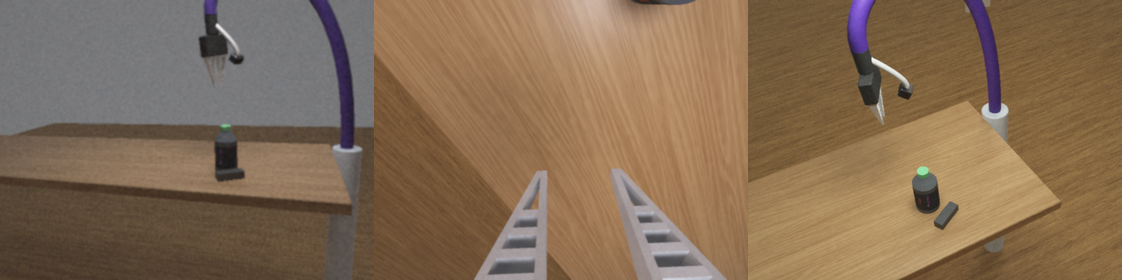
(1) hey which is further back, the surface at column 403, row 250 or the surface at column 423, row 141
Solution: the surface at column 403, row 250
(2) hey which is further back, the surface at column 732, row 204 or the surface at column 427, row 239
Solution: the surface at column 427, row 239
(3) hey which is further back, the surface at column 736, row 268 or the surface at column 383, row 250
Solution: the surface at column 383, row 250
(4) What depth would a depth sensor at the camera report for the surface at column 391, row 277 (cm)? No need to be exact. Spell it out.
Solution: two hundred ten centimetres
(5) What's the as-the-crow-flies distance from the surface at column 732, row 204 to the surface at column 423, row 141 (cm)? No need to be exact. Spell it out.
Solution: one hundred forty-four centimetres
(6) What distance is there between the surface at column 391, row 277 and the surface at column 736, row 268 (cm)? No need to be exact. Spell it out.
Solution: two hundred seventy-two centimetres
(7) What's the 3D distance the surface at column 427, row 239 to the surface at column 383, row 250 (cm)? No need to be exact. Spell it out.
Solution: forty-four centimetres
